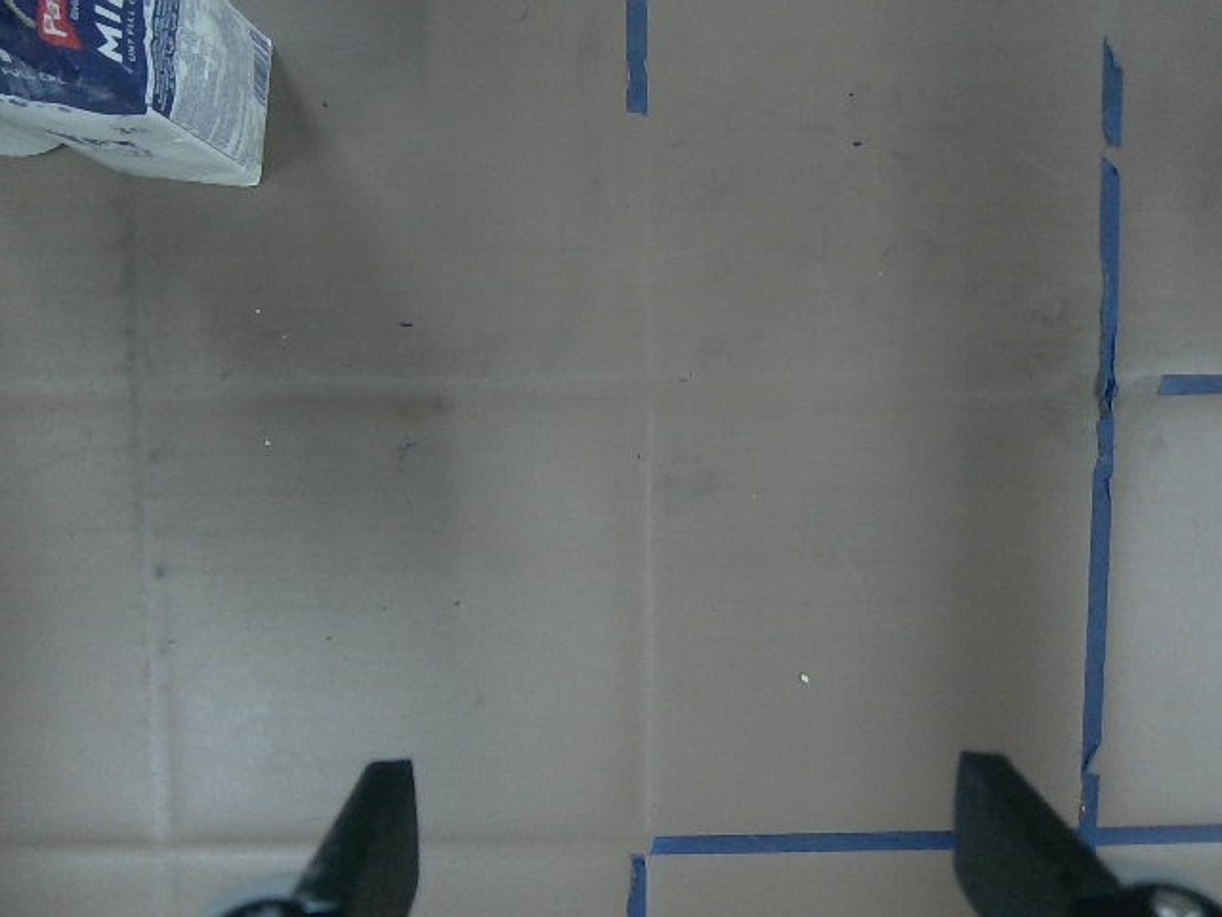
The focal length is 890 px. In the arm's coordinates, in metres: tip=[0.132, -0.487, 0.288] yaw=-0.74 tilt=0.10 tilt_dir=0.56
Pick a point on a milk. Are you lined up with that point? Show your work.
Milk: pixel (136, 86)
Spot straight below the gripper: (630, 574)
Gap right in the image: about -0.175 m
Gap up in the image: about 0.194 m
Image right, in the arm's axes = (cos(yaw), sin(yaw)) = (cos(-0.74), sin(-0.74)) = (0.738, -0.674)
Image up, in the arm's axes = (-sin(yaw), cos(yaw)) = (0.674, 0.738)
Move = gap right * image right + gap up * image up = -0.175 * (0.738, -0.674) + 0.194 * (0.674, 0.738) = (0.002, 0.261) m
New position = tip + move = (0.132, -0.487) + (0.002, 0.261) = (0.134, -0.226) m
Length of the move = sqrt(0.002^2 + 0.261^2) = 0.261 m
Lined up (within 0.02 m)? 0.261 >= 0.02, so no
